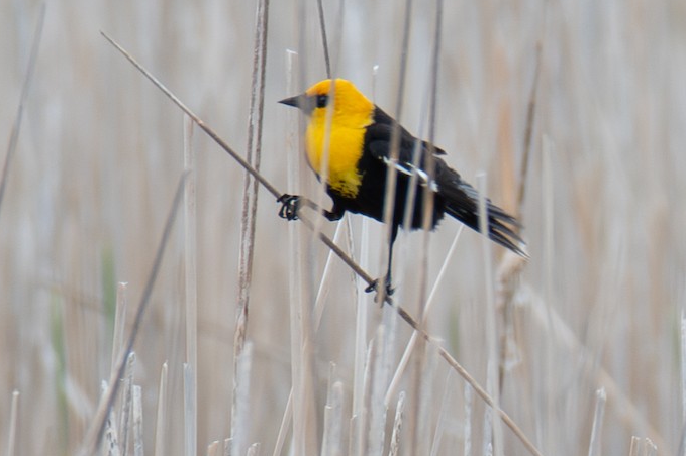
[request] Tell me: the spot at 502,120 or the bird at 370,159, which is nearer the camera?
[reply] I'd say the bird at 370,159.
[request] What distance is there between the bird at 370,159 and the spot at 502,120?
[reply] 0.52 m
